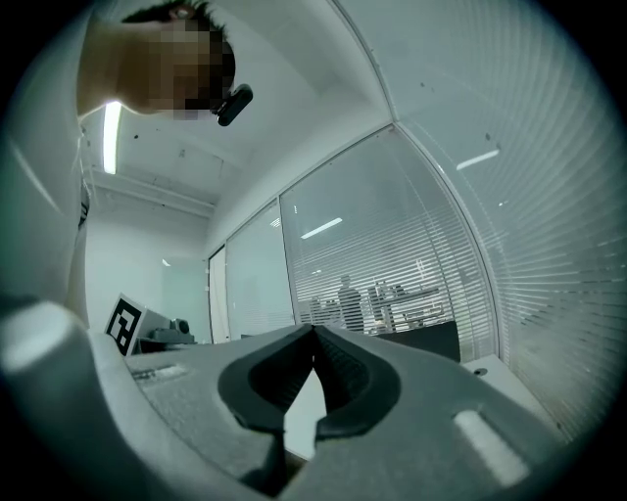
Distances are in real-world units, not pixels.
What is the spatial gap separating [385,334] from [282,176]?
5.468 ft

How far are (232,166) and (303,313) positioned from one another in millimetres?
2718

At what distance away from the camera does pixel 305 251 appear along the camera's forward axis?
1149 mm

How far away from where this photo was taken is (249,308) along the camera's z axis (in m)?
1.44

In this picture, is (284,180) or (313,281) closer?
(313,281)

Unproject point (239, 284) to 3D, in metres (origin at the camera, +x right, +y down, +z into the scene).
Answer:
(-0.904, 0.413, 1.640)

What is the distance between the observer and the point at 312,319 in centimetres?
99.7

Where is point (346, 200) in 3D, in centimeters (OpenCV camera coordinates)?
(22.7, -36.0, 102.1)

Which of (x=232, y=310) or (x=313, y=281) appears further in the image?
(x=232, y=310)

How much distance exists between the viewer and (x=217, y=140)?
1.74 metres

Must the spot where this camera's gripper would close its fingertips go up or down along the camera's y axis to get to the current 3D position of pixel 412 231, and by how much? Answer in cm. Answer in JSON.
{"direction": "up", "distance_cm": 15.7}

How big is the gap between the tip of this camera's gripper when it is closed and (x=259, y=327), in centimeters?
148.8

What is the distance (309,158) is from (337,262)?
42.32 inches

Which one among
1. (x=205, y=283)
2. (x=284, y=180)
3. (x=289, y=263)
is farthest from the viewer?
(x=205, y=283)

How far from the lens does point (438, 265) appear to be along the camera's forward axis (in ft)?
2.05

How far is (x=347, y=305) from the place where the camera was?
87.3 cm

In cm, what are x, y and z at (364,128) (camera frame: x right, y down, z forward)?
(42.7, -103.6, 101.6)

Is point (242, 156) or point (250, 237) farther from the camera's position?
point (242, 156)

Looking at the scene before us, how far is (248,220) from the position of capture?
1.75m

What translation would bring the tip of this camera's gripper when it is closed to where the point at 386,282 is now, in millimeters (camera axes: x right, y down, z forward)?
(409, 129, 666)

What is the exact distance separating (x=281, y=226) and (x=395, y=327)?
1.19 m

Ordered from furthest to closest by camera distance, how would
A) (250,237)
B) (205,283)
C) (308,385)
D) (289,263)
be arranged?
1. (205,283)
2. (250,237)
3. (289,263)
4. (308,385)

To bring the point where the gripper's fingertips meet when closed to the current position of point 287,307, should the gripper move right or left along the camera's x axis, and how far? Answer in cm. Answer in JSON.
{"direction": "left", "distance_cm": 21.4}

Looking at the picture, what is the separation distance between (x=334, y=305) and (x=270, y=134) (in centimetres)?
256.9

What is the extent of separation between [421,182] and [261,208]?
1539mm

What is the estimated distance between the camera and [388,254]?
79.6cm

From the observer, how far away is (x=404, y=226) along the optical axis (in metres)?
0.77
